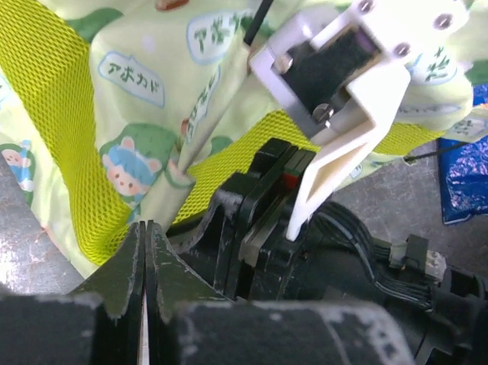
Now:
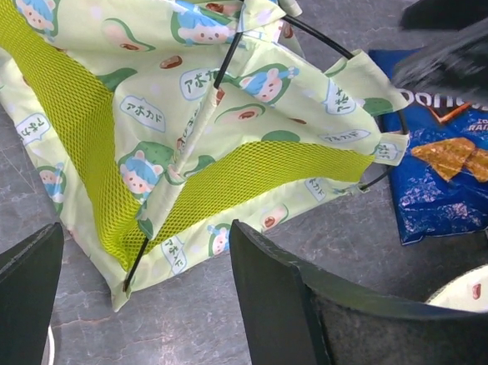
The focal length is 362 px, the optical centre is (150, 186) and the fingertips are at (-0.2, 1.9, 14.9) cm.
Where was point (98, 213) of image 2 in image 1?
[76, 214]
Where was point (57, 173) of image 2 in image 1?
[23, 154]
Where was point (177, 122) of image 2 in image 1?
[182, 95]
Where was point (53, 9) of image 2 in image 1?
out of view
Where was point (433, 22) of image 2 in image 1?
out of view
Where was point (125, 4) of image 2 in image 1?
out of view
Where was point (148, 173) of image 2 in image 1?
[140, 170]
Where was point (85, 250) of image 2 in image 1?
[64, 252]
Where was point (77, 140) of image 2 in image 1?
[46, 110]
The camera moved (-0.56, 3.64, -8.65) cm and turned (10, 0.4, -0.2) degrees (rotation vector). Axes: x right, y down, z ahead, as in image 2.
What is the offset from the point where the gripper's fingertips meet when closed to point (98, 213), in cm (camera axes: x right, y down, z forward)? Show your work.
Same point in image 1: (76, 214)
Lens distortion: small
With the camera's turn undone = (76, 214) rotated by (-10, -0.4, 0.2) degrees = (71, 279)
Parallax in y = 279 − 213 = 66 px
Pixels from centre = 279 − 186 = 93 px
Depth = (focal length × move down − pixels from centre × move ahead) ÷ parallax = (362 × 3.64 − 93 × (-8.65)) ÷ 66 = (1317.68 − (-804.45)) ÷ 66 = 2122.13 ÷ 66 = 32.2 cm
Right of the camera = (x − centre x) × depth ÷ focal length = (98 − 150) × 32.2 ÷ 362 = -4.6 cm
Down from the camera = (y − centre y) × depth ÷ focal length = (213 − 186) × 32.2 ÷ 362 = 2.4 cm
Offset = (right, down, depth) − fingertips = (-4.6, 2.4, 32.2) − (-0.2, 1.9, 14.9) = (-4.4, 0.5, 17.3) cm
If I closed now, would that point be between the fingertips? no
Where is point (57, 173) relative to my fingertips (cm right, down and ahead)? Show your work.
Same point in image 1: (23, 154)
Lens distortion: small
With the camera's turn undone = (23, 154) rotated by (-10, -0.4, 0.2) degrees = (20, 217)
Parallax in y = 217 − 173 = 44 px
Pixels from centre = 217 − 186 = 31 px
Depth = (focal length × move down − pixels from centre × move ahead) ÷ parallax = (362 × 3.64 − 31 × (-8.65)) ÷ 44 = (1317.68 − (-268.15)) ÷ 44 = 1585.83 ÷ 44 = 36.0 cm
Right of the camera = (x − centre x) × depth ÷ focal length = (57 − 150) × 36.0 ÷ 362 = -9.2 cm
Down from the camera = (y − centre y) × depth ÷ focal length = (173 − 186) × 36.0 ÷ 362 = -1.3 cm
Offset = (right, down, depth) − fingertips = (-9.2, -1.3, 36.0) − (-0.2, 1.9, 14.9) = (-9.0, -3.2, 21.1) cm
If I closed now, would that point be between the fingertips? no
